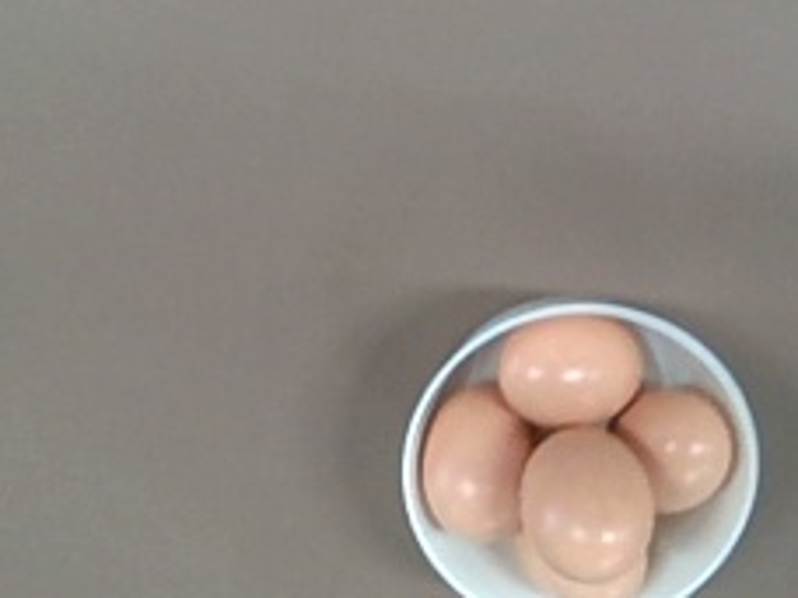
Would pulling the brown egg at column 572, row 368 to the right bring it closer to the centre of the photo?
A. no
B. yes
A
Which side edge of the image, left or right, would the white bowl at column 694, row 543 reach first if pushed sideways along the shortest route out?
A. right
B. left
A
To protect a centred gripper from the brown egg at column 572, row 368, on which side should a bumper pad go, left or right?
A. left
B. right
B
